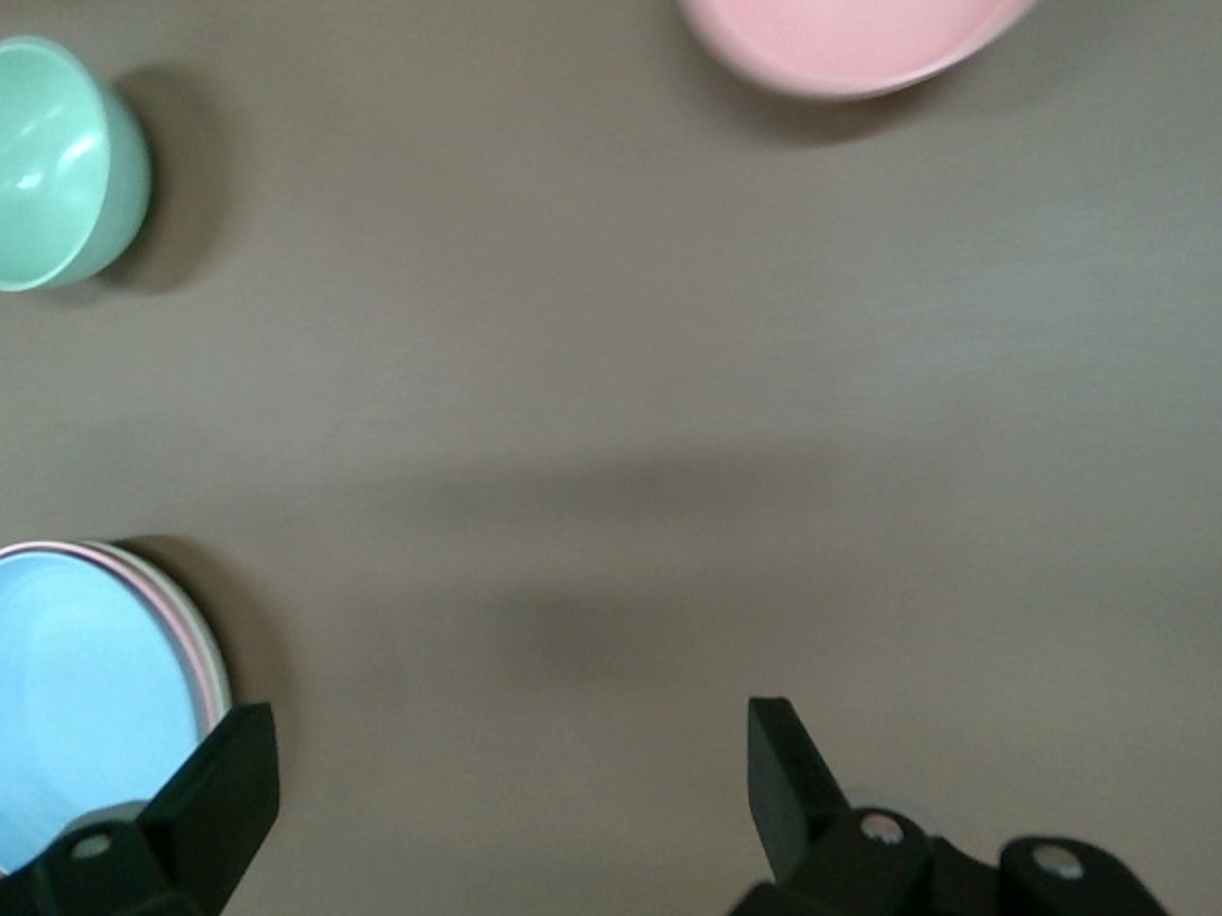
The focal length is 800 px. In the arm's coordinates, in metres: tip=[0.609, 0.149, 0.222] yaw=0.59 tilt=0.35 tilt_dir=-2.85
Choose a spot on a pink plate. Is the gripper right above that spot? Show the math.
Pink plate: at (846, 11)
Going straight down, the gripper lands at: (692, 545)
Offset right in the picture ~ 0.069 m
Offset up in the picture ~ 0.228 m
Picture right, in the arm's axes = (cos(yaw), sin(yaw)) = (cos(0.59), sin(0.59)) = (0.831, 0.556)
Picture up, in the arm's axes = (-sin(yaw), cos(yaw)) = (-0.556, 0.831)
Move = offset right * picture right + offset up * picture up = 0.069 * (0.831, 0.556) + 0.228 * (-0.556, 0.831) = (-0.069, 0.228) m
Goal = tip + move = (0.609, 0.149) + (-0.069, 0.228) = (0.540, 0.377) m
Distance to move = sqrt((-0.069)**2 + 0.228**2) = 0.238 m
Lined up (within 0.02 m)? 0.238 >= 0.02, so no
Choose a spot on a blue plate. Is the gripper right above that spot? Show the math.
Blue plate: at (60, 697)
Going straight down, the gripper lands at: (692, 545)
Offset right in the picture ~ -0.360 m
Offset up in the picture ~ -0.101 m
Picture right, in the arm's axes = (cos(yaw), sin(yaw)) = (cos(0.59), sin(0.59)) = (0.831, 0.556)
Picture up, in the arm's axes = (-sin(yaw), cos(yaw)) = (-0.556, 0.831)
Move = offset right * picture right + offset up * picture up = -0.360 * (0.831, 0.556) + (-0.101) * (-0.556, 0.831) = (-0.243, -0.284) m
Goal = tip + move = (0.609, 0.149) + (-0.243, -0.284) = (0.366, -0.135) m
Distance to move = sqrt((-0.243)**2 + (-0.284)**2) = 0.374 m
Lined up (within 0.02 m)? 0.374 >= 0.02, so no
